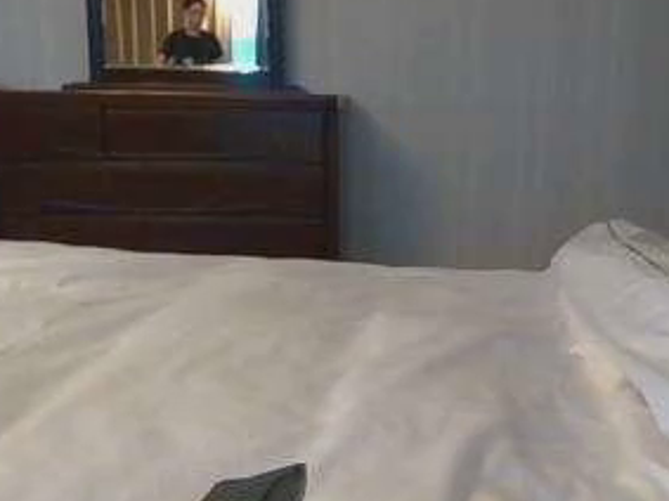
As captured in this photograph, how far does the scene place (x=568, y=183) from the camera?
3559 millimetres

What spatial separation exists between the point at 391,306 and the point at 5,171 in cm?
221.8

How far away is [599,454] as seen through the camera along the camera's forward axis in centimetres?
82.9

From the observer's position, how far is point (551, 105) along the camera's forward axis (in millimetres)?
3510

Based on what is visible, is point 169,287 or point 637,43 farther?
point 637,43

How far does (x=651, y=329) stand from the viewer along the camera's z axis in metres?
1.012

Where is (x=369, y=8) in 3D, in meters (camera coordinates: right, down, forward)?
(0.141, -0.905, 3.504)

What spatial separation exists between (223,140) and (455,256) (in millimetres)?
1051

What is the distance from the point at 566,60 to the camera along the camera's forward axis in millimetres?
3474

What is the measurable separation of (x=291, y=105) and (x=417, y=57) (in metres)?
0.671

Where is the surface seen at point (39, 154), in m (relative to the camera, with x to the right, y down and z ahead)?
(-0.940, -0.309, 3.194)

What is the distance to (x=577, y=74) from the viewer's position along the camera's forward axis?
3480mm

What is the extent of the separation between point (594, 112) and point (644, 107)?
7.71 inches

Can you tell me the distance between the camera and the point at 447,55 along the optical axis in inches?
138.23

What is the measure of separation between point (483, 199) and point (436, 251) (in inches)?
10.91

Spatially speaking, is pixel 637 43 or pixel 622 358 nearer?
pixel 622 358

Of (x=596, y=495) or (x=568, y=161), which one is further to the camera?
(x=568, y=161)

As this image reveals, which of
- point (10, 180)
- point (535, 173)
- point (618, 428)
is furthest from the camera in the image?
point (535, 173)

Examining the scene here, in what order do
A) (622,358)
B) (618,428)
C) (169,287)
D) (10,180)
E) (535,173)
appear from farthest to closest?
(535,173)
(10,180)
(169,287)
(622,358)
(618,428)

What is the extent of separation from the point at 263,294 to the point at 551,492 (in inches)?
28.44

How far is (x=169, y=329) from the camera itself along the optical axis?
1.181 meters

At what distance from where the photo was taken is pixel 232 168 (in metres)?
3.146

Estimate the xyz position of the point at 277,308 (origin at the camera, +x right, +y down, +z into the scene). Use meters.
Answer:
(-0.072, 0.079, 1.280)
